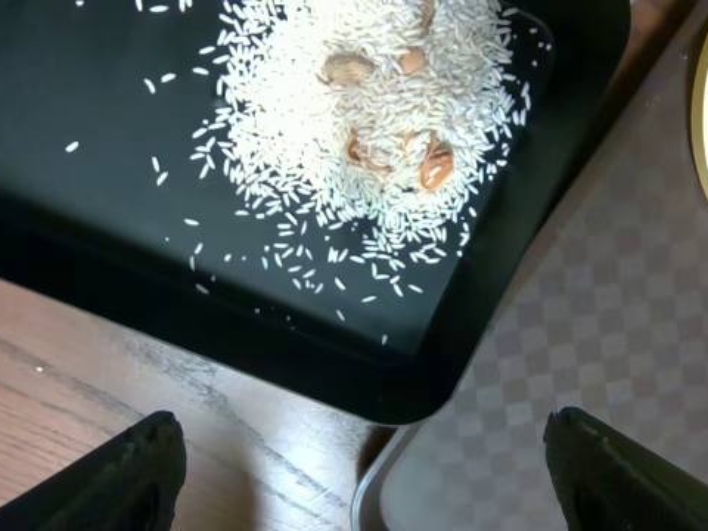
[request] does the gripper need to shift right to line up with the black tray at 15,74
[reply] No
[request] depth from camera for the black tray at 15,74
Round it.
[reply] The camera is 20 cm from the black tray at 15,74.
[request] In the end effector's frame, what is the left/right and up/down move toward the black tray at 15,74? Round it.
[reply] To center the black tray at 15,74 on the tool axis, the gripper moves 14 cm left and 6 cm up.
